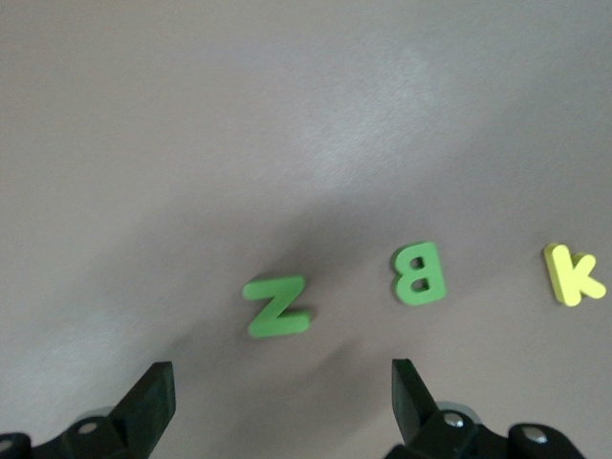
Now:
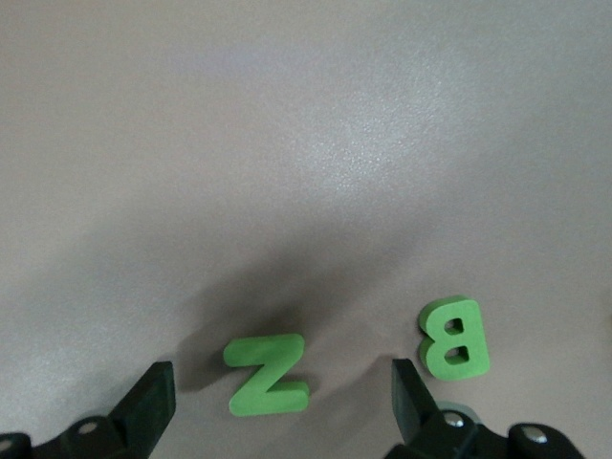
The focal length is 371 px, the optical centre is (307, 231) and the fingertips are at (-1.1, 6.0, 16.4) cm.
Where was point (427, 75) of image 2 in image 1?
[391, 71]
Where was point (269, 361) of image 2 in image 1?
[278, 294]
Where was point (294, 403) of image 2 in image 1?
[298, 325]
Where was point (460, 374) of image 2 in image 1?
[423, 299]
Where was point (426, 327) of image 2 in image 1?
[395, 265]
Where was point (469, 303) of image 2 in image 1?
[428, 245]
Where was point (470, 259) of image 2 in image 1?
[431, 213]
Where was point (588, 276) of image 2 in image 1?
[522, 222]
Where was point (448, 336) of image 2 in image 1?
[413, 271]
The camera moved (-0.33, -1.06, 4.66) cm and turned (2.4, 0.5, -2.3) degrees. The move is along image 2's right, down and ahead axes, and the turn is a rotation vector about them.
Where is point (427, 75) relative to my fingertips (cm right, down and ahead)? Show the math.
In image 1: (391, 71)
Lens distortion: small
Without the rotation = (391, 71) rotated by (-2.4, -0.5, 2.3) degrees = (392, 93)
Parallax in x = 392 - 427 = -35 px
Pixels from centre = 392 - 307 = 85 px
Depth = (focal length * move right - pixels from centre * move ahead) / parallax = (371 * (-0.33) - 85 * 4.66) / (-35) = (-122.43 - 396.1) / (-35) = -518.53 / (-35) = 14.8 cm
Right of the camera = (x - centre x) * depth / focal length = (427 - 307) * 14.8 / 371 = 4.8 cm
Down from the camera = (y - centre y) * depth / focal length = (75 - 231) * 14.8 / 371 = -6.2 cm
Offset = (right, down, depth) - fingertips = (4.8, -6.2, 14.8) - (-1.1, 6.0, 16.4) = (5.9, -12.2, -1.6) cm
Would the fingertips close on that exact spot? no
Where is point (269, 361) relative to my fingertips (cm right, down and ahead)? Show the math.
In image 1: (278, 294)
Lens distortion: small
Without the rotation = (278, 294) rotated by (-2.4, -0.5, 2.3) degrees = (272, 309)
Parallax in y = 309 - 361 = -52 px
Pixels from centre = 309 - 231 = 78 px
Depth = (focal length * move down - pixels from centre * move ahead) / parallax = (371 * (-1.06) - 78 * 4.66) / (-52) = (-393.26 - 363.48) / (-52) = -756.74 / (-52) = 14.6 cm
Right of the camera = (x - centre x) * depth / focal length = (269 - 307) * 14.6 / 371 = -1.5 cm
Down from the camera = (y - centre y) * depth / focal length = (361 - 231) * 14.6 / 371 = 5.1 cm
Offset = (right, down, depth) - fingertips = (-1.5, 5.1, 14.6) - (-1.1, 6.0, 16.4) = (-0.4, -0.9, -1.8) cm
Would the fingertips close on that exact spot? maybe
